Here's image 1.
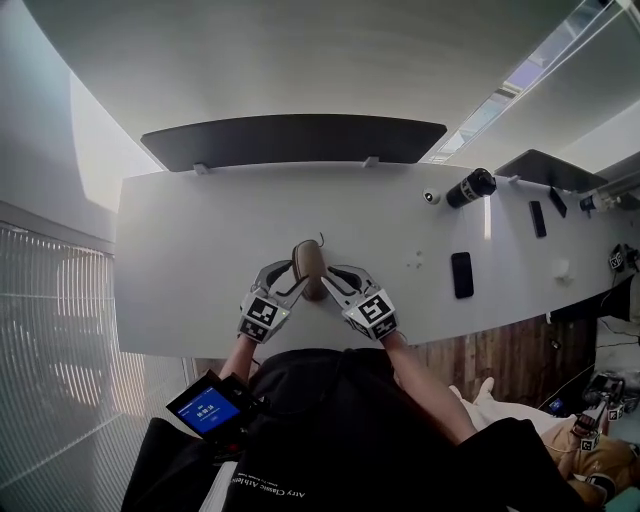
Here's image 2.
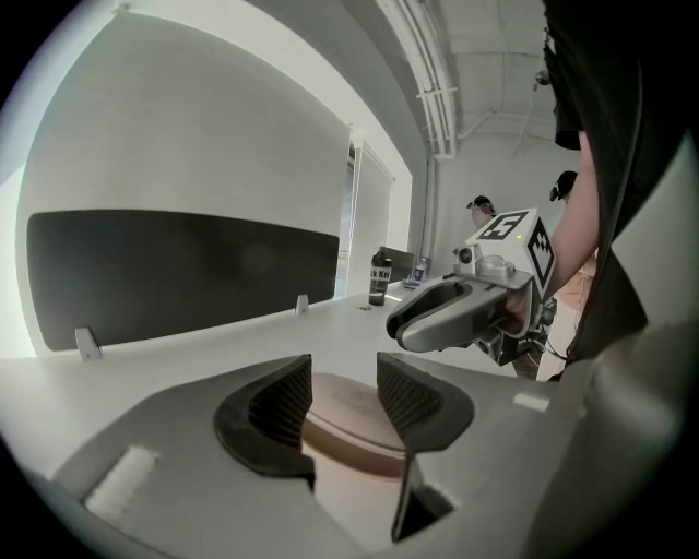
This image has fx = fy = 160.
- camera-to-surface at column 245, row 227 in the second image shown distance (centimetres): 31.7
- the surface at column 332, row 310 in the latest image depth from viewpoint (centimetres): 55.3
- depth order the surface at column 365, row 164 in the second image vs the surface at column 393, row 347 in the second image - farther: surface at column 365, row 164 in the second image
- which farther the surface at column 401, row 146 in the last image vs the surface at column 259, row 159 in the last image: surface at column 401, row 146 in the last image
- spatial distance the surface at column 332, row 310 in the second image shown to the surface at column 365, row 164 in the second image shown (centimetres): 108.4
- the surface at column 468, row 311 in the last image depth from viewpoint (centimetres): 11.0
